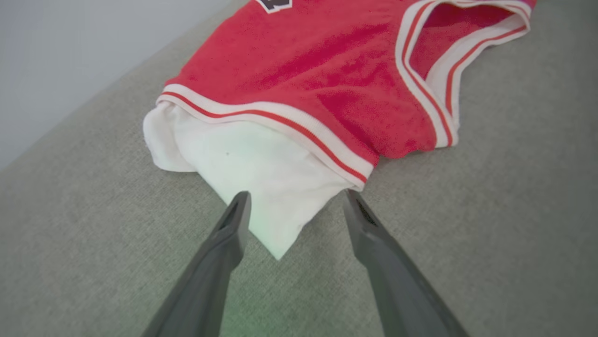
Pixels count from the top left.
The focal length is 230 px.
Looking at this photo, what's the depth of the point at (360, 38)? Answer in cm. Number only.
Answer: 15.7
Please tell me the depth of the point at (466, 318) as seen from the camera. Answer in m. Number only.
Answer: 0.114
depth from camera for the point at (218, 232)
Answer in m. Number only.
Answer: 0.078
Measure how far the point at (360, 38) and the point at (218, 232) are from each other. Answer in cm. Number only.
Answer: 15.2
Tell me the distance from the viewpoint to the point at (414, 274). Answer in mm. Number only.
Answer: 62
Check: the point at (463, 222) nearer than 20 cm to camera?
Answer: Yes
